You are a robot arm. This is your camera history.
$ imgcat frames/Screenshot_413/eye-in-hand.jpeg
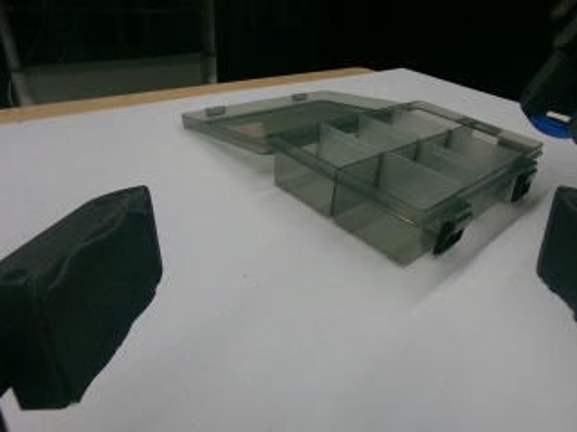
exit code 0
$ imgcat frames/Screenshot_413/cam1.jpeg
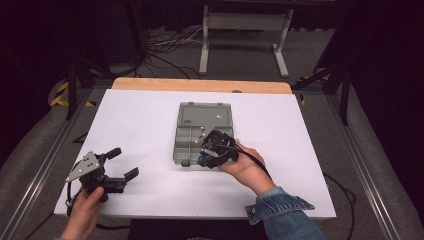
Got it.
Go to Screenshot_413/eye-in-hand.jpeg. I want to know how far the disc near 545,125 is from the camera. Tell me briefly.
About 21.8cm.

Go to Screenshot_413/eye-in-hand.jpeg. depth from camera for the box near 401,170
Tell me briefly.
About 26.7cm from the camera.

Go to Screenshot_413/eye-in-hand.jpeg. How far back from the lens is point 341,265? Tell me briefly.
23.2cm.

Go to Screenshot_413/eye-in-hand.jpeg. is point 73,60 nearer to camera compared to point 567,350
no

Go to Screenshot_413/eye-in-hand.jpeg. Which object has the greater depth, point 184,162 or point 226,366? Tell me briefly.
I think point 184,162.

